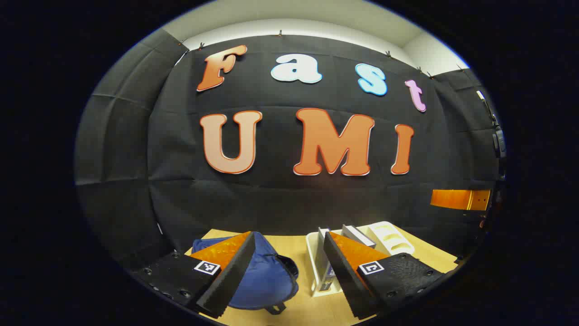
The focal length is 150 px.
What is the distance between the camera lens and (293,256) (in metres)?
0.533

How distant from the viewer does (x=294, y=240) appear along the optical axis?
2.170ft

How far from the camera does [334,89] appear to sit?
1.721ft

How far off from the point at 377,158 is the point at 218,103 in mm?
755

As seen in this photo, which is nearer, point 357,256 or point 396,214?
point 357,256

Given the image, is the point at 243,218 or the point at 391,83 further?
the point at 243,218

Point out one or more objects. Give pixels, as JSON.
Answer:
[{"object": "blue schoolbag", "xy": [265, 276]}]

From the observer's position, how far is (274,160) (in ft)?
1.991

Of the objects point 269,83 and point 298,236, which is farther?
point 298,236

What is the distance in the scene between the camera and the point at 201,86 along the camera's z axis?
0.523m

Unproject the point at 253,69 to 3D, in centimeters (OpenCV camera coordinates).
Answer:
(-15.8, -49.6, 51.1)

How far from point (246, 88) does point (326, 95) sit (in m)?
0.351

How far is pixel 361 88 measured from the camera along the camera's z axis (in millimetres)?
492

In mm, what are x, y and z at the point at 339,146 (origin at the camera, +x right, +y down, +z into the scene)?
(211, -87, 574)

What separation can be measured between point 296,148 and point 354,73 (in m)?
0.493

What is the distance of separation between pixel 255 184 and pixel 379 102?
69.2 centimetres

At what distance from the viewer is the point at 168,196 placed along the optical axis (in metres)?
0.535

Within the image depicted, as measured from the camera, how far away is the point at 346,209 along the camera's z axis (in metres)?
0.648
